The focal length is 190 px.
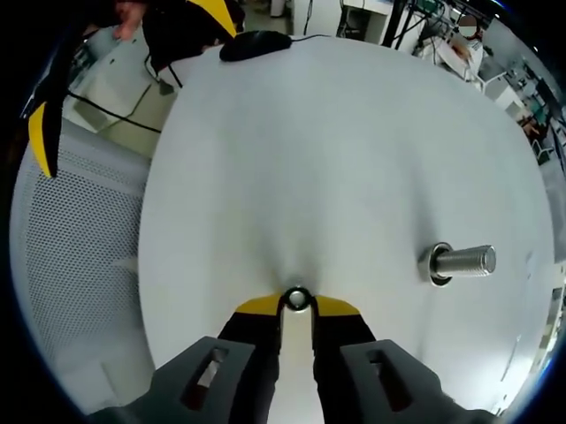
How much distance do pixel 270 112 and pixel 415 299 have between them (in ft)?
0.70

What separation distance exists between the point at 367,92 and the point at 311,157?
0.12 m

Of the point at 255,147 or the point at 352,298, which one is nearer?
the point at 352,298

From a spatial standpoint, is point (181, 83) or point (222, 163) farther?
point (181, 83)

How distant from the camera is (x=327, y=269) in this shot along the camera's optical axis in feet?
0.41

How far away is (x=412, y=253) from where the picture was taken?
0.13m

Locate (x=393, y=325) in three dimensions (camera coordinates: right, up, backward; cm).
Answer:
(8.1, -8.7, -11.2)

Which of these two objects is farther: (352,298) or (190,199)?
(190,199)

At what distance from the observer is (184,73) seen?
0.640 ft

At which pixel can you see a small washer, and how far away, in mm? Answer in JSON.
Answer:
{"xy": [297, 299], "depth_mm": 120}

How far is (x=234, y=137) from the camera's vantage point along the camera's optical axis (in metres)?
0.15

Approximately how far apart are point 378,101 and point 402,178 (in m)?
0.10

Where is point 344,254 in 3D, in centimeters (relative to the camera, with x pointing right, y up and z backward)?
(3.9, -2.8, -12.8)

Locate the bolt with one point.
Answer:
(460, 260)

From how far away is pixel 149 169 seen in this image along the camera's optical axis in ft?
0.52

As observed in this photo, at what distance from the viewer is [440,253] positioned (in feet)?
0.35

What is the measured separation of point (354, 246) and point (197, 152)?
0.16 meters

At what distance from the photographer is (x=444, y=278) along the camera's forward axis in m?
0.10

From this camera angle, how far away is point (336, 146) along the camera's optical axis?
151 millimetres
